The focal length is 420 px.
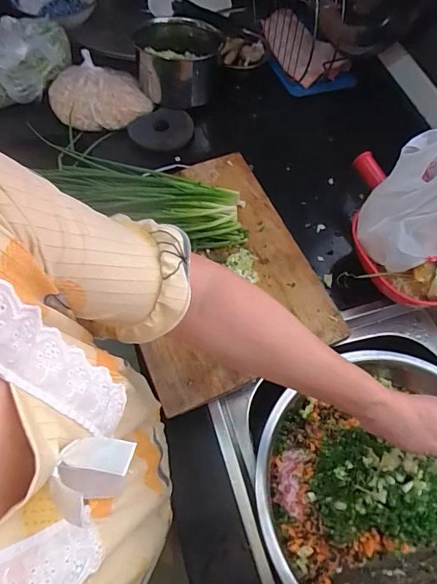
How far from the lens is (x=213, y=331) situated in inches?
15.27

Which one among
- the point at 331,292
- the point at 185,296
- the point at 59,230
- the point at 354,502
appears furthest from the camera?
the point at 331,292

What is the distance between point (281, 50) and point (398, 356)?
75.9 cm

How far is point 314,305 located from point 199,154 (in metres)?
0.39

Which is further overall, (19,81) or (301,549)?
(19,81)

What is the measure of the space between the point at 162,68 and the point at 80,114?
0.768ft

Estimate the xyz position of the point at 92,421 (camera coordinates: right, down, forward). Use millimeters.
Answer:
(-87, 90, 299)

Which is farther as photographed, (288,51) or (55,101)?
(288,51)

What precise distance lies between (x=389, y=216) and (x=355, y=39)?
0.44 m

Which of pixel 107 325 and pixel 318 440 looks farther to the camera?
pixel 318 440

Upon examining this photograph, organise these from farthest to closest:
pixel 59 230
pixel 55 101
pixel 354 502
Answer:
pixel 55 101, pixel 354 502, pixel 59 230

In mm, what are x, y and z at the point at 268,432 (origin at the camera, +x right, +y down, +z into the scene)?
(69, 192, 566)

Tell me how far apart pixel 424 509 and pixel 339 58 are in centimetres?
85.5

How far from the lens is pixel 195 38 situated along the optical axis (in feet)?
2.81

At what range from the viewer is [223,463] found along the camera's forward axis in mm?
558

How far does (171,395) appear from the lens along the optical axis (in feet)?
1.87

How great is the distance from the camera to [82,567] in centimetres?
27.3

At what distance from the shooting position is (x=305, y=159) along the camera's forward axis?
80.6 cm

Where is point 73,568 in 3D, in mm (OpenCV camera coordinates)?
(-90, 173, 267)

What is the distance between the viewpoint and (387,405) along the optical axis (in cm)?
38.7

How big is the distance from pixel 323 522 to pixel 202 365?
249 mm

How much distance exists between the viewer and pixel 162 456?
0.47m

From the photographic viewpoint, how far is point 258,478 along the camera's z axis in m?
0.54
